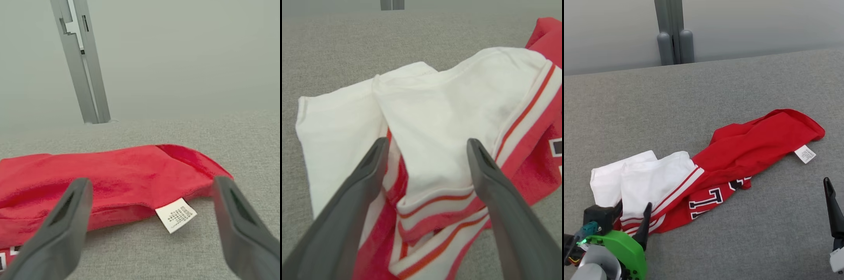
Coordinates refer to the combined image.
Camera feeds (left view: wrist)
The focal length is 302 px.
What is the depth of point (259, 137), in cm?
37.2
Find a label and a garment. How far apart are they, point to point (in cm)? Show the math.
Label: pixel (175, 216), depth ≈ 24.7 cm
Garment: pixel (25, 187), depth ≈ 24.5 cm
Gap across the image ≈ 12.4 cm
Depth gap = 24.7 - 24.5 = 0.2 cm
Straight-line distance = √(gap across the image² + depth gap²) = √(12.4² + 0.2²) = 12.4 cm
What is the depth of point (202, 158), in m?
0.29
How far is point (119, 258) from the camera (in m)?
0.24
